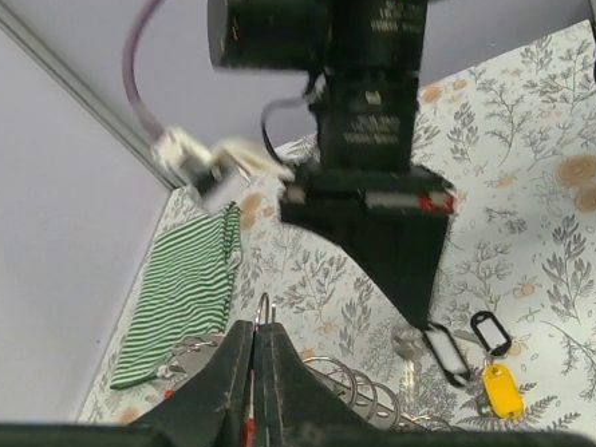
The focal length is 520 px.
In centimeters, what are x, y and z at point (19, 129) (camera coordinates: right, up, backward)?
(-43.3, 14.7, -79.4)

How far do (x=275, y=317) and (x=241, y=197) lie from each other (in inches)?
11.03

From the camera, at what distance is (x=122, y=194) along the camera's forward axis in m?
0.935

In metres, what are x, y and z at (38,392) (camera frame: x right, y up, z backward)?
(-0.371, -0.241, -0.700)

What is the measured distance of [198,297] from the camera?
70.7cm

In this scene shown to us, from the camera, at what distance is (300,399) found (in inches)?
3.41

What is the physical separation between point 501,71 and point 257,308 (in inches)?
16.61

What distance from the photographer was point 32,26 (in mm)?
839

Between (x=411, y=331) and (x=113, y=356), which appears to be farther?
(x=113, y=356)

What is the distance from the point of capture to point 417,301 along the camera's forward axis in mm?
332

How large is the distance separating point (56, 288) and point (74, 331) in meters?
0.072

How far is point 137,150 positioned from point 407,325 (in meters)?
0.673

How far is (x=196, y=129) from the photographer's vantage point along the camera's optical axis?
94.6 centimetres

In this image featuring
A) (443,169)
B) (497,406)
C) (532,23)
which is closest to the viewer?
(497,406)

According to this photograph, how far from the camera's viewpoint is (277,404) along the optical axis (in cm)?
8.3

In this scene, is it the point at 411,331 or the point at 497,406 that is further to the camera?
the point at 411,331

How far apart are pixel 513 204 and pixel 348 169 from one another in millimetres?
296

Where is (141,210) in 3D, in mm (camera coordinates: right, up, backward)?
(-293, 23, -963)

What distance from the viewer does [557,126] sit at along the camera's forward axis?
566mm

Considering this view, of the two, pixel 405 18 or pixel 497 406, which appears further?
pixel 497 406

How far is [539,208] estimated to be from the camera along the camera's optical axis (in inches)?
20.18

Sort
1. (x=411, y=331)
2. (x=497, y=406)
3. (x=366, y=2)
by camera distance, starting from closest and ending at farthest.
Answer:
(x=366, y=2) < (x=497, y=406) < (x=411, y=331)

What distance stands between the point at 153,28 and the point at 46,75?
0.210m
